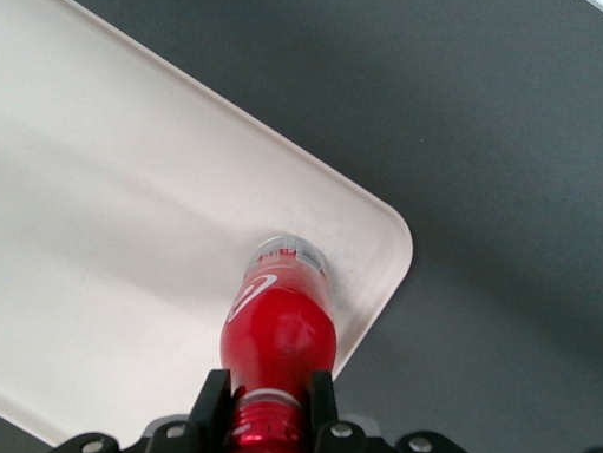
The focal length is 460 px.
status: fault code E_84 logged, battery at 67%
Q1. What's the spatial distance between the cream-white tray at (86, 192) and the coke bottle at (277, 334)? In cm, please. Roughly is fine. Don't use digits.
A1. Twenty-one centimetres.

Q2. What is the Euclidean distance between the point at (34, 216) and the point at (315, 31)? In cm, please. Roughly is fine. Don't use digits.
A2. Twenty-three centimetres.

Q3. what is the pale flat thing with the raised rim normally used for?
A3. holding or carrying items

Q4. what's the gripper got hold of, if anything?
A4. a red bottle

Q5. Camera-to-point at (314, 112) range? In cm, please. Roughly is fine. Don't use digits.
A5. Thirty-one centimetres.

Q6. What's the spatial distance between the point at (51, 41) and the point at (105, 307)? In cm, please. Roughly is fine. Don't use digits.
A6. Eighteen centimetres.

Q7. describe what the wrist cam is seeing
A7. A black gripper has a shiny red bottle between its fingers, over the corner of a cream-white tray on a dark grey surface.

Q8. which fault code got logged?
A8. E_84

